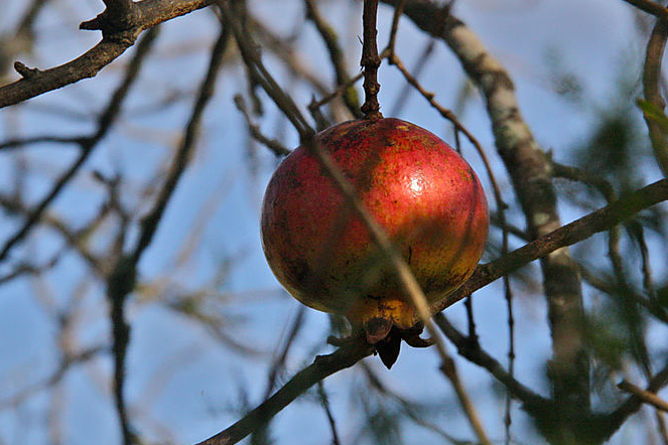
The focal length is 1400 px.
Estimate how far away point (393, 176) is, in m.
0.508
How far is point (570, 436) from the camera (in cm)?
50.7
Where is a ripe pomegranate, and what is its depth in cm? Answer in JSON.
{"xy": [395, 201], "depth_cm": 50.5}
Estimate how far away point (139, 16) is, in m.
0.477
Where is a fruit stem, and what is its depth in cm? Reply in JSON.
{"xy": [370, 37], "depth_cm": 54.4}
